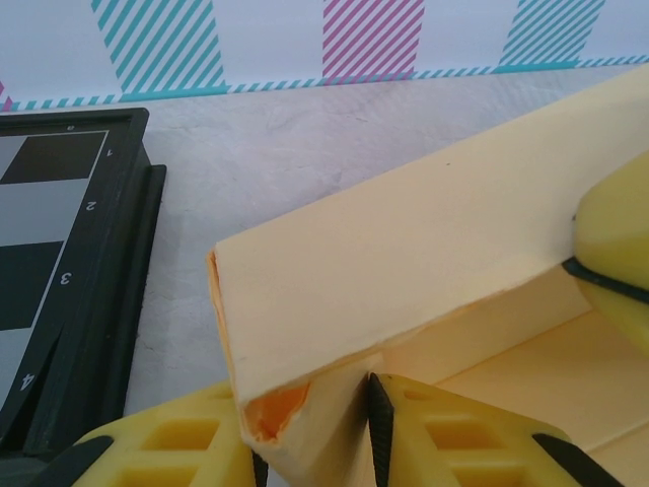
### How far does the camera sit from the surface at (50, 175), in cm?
Roughly 18.6 centimeters

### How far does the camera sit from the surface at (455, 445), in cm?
Roughly 7.0 centimeters

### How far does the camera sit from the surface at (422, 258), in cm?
Roughly 6.7 centimeters

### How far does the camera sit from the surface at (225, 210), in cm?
Roughly 23.0 centimeters

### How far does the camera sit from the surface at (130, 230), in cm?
Roughly 18.7 centimeters

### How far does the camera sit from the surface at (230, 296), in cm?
Roughly 7.2 centimeters

